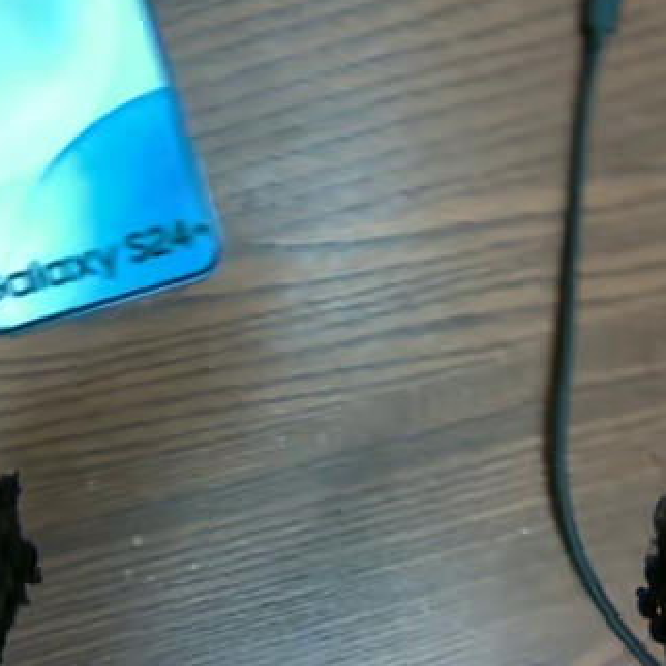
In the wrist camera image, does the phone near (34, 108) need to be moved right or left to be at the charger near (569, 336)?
right
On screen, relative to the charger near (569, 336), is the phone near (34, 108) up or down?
up
